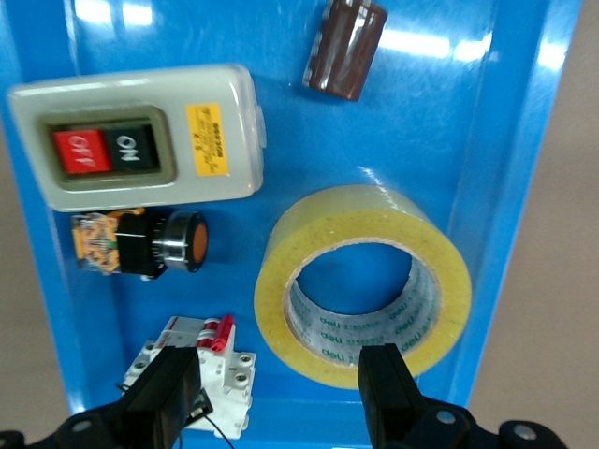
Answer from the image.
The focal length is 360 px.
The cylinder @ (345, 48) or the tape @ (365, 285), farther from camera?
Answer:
The tape.
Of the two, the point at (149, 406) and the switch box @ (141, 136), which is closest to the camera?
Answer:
The point at (149, 406).
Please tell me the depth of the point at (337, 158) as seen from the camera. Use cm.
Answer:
20.8 centimetres.
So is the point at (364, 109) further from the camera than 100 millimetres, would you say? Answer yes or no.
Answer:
Yes.
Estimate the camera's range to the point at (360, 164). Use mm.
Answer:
209 millimetres.
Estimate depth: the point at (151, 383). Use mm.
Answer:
120 millimetres.
